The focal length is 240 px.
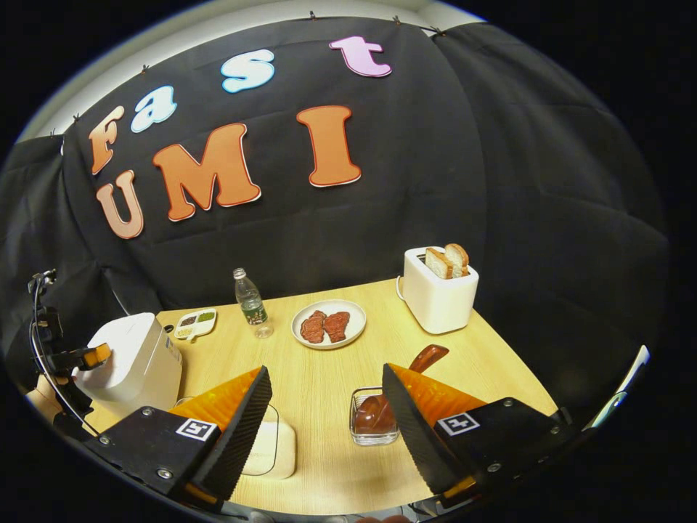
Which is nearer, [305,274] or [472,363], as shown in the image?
[472,363]

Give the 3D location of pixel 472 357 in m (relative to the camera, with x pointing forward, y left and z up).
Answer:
(0.390, -0.264, -0.218)

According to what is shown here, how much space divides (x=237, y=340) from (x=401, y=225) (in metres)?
0.657

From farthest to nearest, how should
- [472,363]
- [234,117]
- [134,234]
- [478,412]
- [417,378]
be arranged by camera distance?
1. [134,234]
2. [234,117]
3. [472,363]
4. [417,378]
5. [478,412]

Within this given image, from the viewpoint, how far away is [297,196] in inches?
26.74

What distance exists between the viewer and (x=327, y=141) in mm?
617

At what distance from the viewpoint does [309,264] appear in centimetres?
78.0

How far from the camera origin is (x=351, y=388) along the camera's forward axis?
37.9cm

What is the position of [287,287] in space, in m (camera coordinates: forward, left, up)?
(0.805, 0.217, -0.106)

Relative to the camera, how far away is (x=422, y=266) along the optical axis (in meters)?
0.501

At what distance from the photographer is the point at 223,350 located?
51.6 cm

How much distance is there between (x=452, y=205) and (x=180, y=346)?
41.38 inches

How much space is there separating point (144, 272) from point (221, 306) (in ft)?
1.467

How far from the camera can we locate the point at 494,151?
0.601 metres

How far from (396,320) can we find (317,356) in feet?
0.735

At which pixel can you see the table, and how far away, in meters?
[319,378], 0.413 meters

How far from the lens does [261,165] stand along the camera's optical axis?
0.616 meters

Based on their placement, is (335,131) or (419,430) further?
(335,131)
